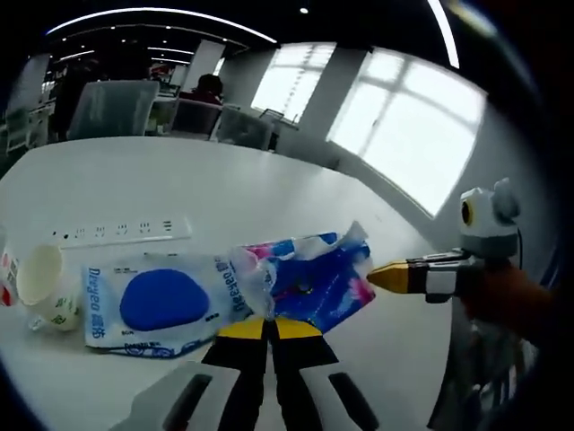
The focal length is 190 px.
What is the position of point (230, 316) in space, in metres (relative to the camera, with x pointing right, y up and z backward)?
(-0.059, -0.108, -0.211)

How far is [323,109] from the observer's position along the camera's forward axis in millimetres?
2568

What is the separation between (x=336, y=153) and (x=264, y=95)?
2.521m

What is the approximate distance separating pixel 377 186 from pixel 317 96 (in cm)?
186.2

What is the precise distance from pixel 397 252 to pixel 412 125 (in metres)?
2.017

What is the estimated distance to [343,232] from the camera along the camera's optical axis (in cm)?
50.4

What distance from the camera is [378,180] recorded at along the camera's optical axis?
2051mm

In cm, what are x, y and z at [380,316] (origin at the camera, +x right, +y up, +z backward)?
(19.9, -17.1, -30.3)

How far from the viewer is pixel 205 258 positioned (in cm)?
26.8

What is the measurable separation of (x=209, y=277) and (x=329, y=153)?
2.742 meters

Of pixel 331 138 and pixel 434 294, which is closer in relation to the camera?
pixel 434 294

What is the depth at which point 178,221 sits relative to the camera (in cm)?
30.8

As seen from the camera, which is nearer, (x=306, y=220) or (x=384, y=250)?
(x=306, y=220)

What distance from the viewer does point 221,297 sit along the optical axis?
22.3 cm

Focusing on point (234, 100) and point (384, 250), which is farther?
point (234, 100)

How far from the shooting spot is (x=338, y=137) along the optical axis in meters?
2.558

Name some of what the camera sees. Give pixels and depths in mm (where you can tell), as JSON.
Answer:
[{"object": "white paper cup", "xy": [39, 280]}, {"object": "crumpled blue-and-white plastic wipes packet", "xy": [224, 293], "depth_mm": 229}]

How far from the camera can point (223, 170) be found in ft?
1.741
